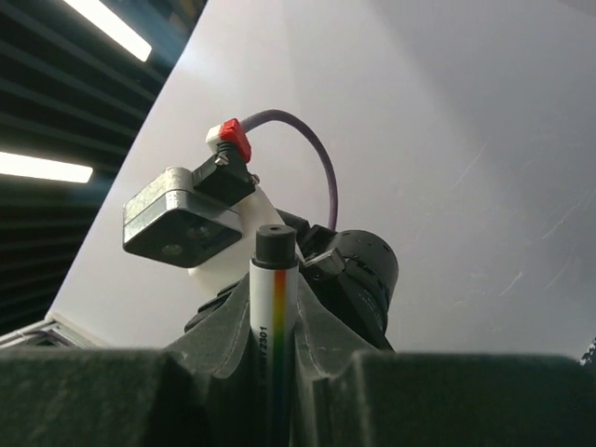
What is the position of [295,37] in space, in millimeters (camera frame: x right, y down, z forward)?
(-6, -366, 796)

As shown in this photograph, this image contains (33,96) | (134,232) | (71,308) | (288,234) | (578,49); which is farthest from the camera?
(33,96)

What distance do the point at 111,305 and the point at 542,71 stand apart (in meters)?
0.971

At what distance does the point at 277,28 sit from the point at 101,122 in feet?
7.303

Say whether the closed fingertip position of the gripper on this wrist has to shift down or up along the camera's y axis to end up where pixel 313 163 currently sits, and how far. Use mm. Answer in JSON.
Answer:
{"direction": "up", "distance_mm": 138}

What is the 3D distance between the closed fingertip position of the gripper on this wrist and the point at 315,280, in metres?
0.033

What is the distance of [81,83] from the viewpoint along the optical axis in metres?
2.289

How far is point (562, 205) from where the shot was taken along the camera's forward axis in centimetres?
75.7

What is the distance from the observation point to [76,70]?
2212mm

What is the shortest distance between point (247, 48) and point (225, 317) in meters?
0.807

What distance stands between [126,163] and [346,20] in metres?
0.537

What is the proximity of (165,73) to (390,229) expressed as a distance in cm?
271.9

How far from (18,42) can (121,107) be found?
2.965 ft

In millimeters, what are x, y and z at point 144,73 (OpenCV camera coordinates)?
(-1067, -1046, 2753)

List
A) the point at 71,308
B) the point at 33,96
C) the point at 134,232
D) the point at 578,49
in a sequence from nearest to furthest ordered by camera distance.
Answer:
the point at 134,232, the point at 578,49, the point at 71,308, the point at 33,96

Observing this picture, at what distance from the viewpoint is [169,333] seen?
0.847 m

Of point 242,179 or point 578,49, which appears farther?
point 578,49

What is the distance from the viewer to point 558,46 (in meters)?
0.743

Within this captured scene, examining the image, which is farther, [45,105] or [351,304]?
[45,105]

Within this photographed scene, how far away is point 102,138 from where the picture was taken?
8.888 feet

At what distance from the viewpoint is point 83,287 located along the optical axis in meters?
0.865

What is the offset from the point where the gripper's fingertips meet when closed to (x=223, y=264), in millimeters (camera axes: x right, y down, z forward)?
(-21, 1, 46)

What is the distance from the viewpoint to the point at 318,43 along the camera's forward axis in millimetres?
791

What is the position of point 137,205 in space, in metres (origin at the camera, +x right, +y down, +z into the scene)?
(-0.070, -0.008, 0.173)

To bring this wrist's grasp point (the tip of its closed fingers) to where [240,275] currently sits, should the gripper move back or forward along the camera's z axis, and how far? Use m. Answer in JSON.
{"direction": "forward", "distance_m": 0.046}

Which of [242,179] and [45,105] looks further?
[45,105]

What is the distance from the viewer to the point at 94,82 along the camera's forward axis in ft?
7.814
